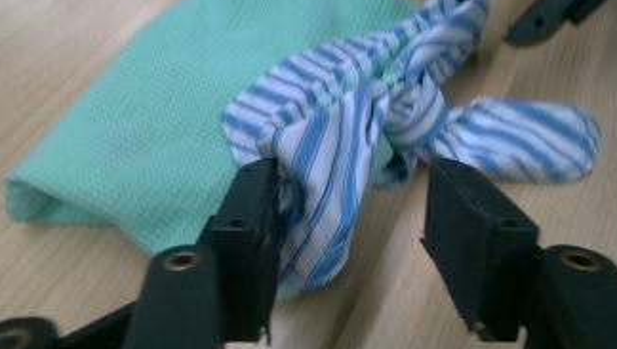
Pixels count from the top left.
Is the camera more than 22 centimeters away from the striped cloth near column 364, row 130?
Nope.
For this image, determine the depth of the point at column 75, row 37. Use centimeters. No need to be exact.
22 centimeters.
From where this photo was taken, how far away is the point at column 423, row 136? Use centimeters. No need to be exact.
13 centimeters.
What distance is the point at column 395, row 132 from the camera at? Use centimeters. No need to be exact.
13 centimeters.
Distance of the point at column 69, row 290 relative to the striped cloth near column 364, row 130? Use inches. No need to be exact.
5 inches.
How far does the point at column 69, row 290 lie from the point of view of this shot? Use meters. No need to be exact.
0.15 meters.
